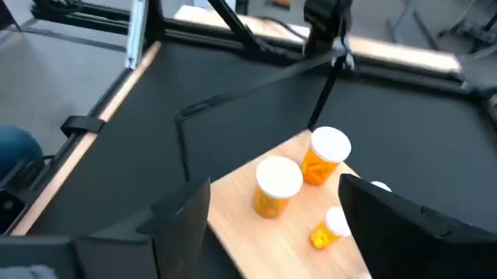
Q: how far is the wide white cap at pixel (335, 221) off the gripper centerline, left or right?
A: 6.7 cm right
B: 6.7 cm left
A: A
Q: how far is the small orange bottle at pixel (330, 147) off the gripper centerline, left or right?
A: 7.7 cm left
B: 7.7 cm right
A: B
Q: Tell me how far into the scene the small orange bottle at pixel (330, 147) sits, measured from the camera.
A: 60.1 cm
B: 130.7 cm
C: 27.7 cm
D: 12.7 cm
A: C
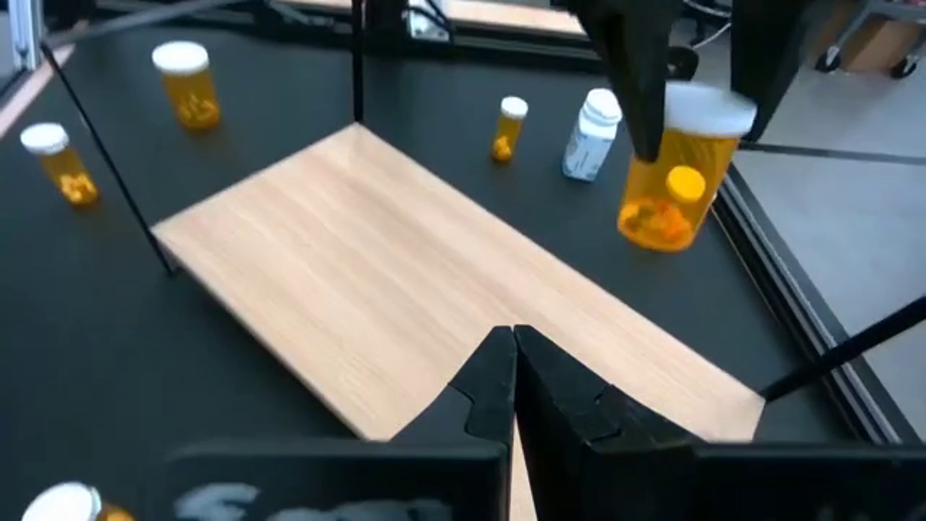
Q: how far is the white-capped bottle at pixel (593, 136) off the gripper centerline, left or right?
A: 11.6 cm left
B: 11.6 cm right
A: B
Q: how far is the small amber bottle at pixel (44, 138) off the gripper centerline, left or right?
A: 32.7 cm right
B: 32.7 cm left
A: B
Q: Tell me how far into the scene the white-capped bottle at pixel (593, 136) sits, measured from the camera.
A: 46.7 cm
B: 27.4 cm
A: A
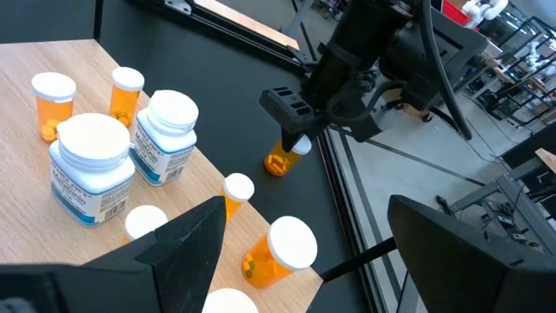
Q: how far is the white bottle at pixel (165, 137) off the gripper centerline, left or right?
A: 10.6 cm left
B: 10.6 cm right
A: A
Q: how far is the wide white cap at pixel (145, 218) off the gripper centerline, left or right?
A: 10.0 cm left
B: 10.0 cm right
A: A
Q: Tell me how far into the scene the white bottle at pixel (165, 137) sits, measured from the camera.
A: 41.6 cm
B: 23.4 cm
C: 132.3 cm
D: 74.2 cm
A: B
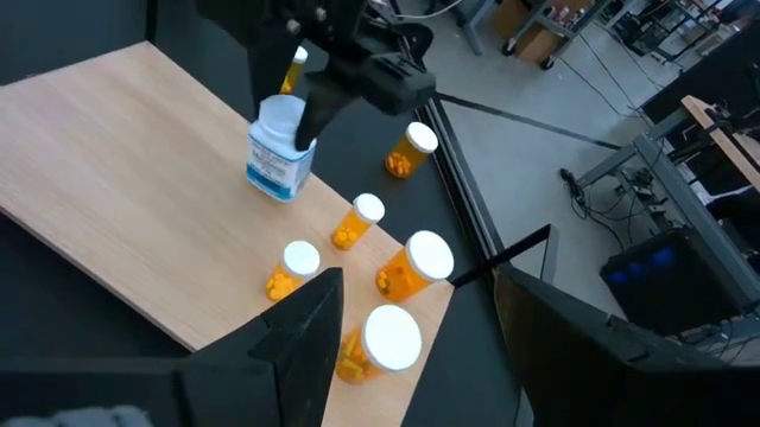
Q: how far is the white bottle at pixel (278, 170) off the gripper centerline, left or right?
A: 9.5 cm left
B: 9.5 cm right
A: A
Q: how far is the small amber bottle at pixel (381, 348) off the gripper centerline, left or right?
A: 1.2 cm left
Q: Tell me how far into the scene the white bottle at pixel (278, 170) sits, measured from the camera.
A: 31.0 cm
B: 14.5 cm
C: 21.2 cm
D: 9.9 cm
A: A
